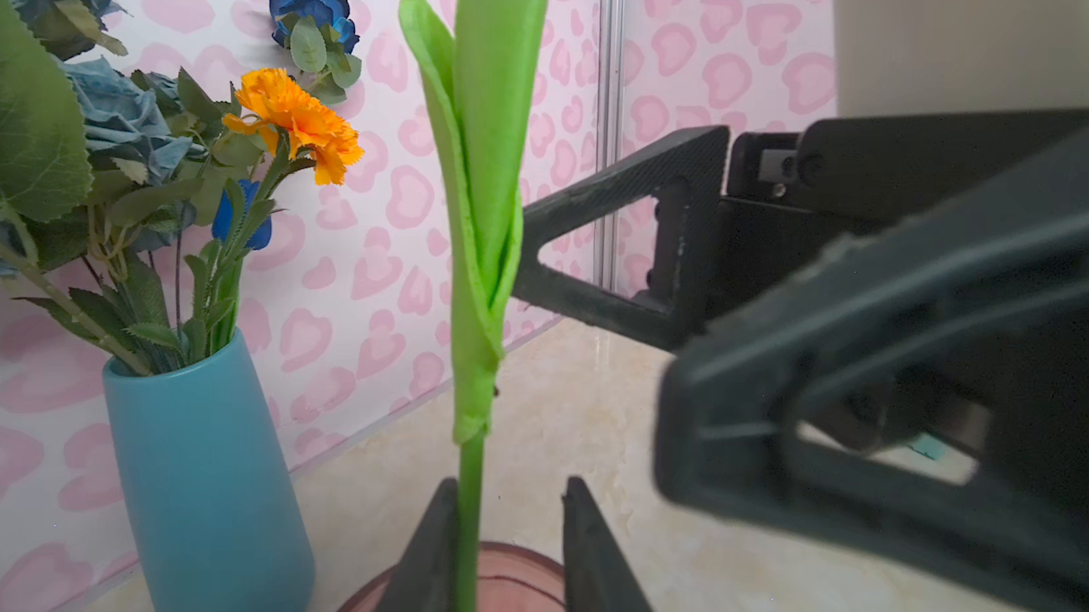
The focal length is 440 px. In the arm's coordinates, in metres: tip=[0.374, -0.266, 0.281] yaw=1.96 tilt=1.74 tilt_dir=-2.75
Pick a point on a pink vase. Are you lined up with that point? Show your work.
Pink vase: at (518, 576)
Spot straight below the gripper: (504, 504)
Gap right in the picture ≈ 0.002 m
Gap up in the picture ≈ 0.034 m (as if seen from straight overhead; perspective puts the point's pixel below the landing spot)
Picture right, in the arm's axes = (cos(yaw), sin(yaw)) = (cos(1.96), sin(1.96)) = (-0.379, 0.925)
Picture up, in the arm's axes = (-sin(yaw), cos(yaw)) = (-0.925, -0.379)
Move = gap right × picture right + gap up × picture up = 0.002 × (-0.379, 0.925) + 0.034 × (-0.925, -0.379) = (-0.032, -0.011) m
Target = tip + move = (0.374, -0.266) + (-0.032, -0.011) = (0.342, -0.277) m
Distance to move = √((-0.032)² + (-0.011)²) = 0.034 m
Lined up (within 0.02 m)? 0.034 ≥ 0.02, so no
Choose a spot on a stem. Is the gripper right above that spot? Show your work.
Stem: at (51, 290)
Spot straight below the gripper: (504, 504)
Gap right in the picture ≈ -0.204 m
Gap up in the picture ≈ 0.111 m
Picture right, in the arm's axes = (cos(yaw), sin(yaw)) = (cos(1.96), sin(1.96)) = (-0.379, 0.925)
Picture up, in the arm's axes = (-sin(yaw), cos(yaw)) = (-0.925, -0.379)
Move = gap right × picture right + gap up × picture up = -0.204 × (-0.379, 0.925) + 0.111 × (-0.925, -0.379) = (-0.025, -0.231) m
Target = tip + move = (0.374, -0.266) + (-0.025, -0.231) = (0.349, -0.497) m
Distance to move = √((-0.025)² + (-0.231)²) = 0.232 m
Lined up (within 0.02 m)? 0.232 ≥ 0.02, so no
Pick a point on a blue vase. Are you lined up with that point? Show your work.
Blue vase: at (204, 478)
Spot straight below the gripper: (504, 504)
Gap right in the picture ≈ -0.186 m
Gap up in the picture ≈ 0.143 m
Picture right, in the arm's axes = (cos(yaw), sin(yaw)) = (cos(1.96), sin(1.96)) = (-0.379, 0.925)
Picture up, in the arm's axes = (-sin(yaw), cos(yaw)) = (-0.925, -0.379)
Move = gap right × picture right + gap up × picture up = -0.186 × (-0.379, 0.925) + 0.143 × (-0.925, -0.379) = (-0.062, -0.226) m
Target = tip + move = (0.374, -0.266) + (-0.062, -0.226) = (0.312, -0.492) m
Distance to move = √((-0.062)² + (-0.226)²) = 0.234 m
Lined up (within 0.02 m)? 0.234 ≥ 0.02, so no
